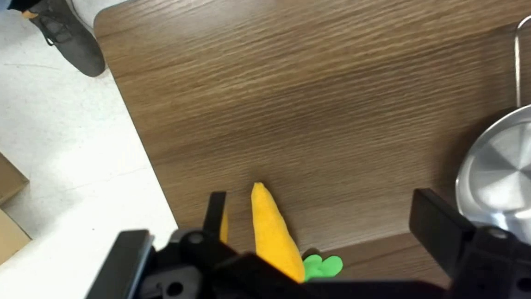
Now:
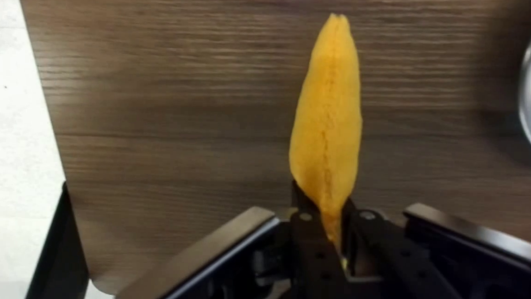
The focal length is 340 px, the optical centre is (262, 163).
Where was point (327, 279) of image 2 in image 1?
on the gripper
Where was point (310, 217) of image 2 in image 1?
on the gripper
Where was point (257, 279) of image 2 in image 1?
on the gripper
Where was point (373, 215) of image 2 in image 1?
on the gripper
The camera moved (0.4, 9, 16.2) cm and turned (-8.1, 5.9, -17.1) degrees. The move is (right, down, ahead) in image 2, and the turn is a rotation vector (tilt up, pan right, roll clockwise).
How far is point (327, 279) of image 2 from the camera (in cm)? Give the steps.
In image 1: it moves with the camera, so can't triangulate
Depth ≈ 8.9 cm
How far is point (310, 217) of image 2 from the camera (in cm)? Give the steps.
In image 1: it moves with the camera, so can't triangulate
Depth ≈ 13.0 cm
